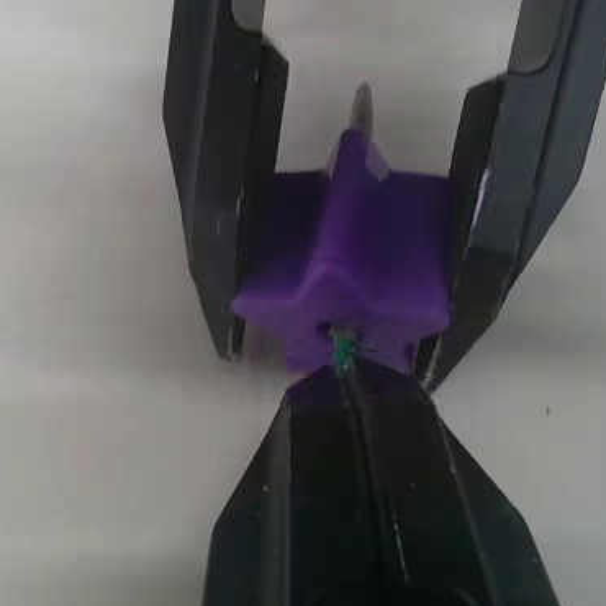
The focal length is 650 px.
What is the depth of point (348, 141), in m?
0.10
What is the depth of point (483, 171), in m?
0.09
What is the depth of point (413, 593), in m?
0.06
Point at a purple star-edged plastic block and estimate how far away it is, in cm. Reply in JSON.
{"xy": [349, 256], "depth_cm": 8.9}
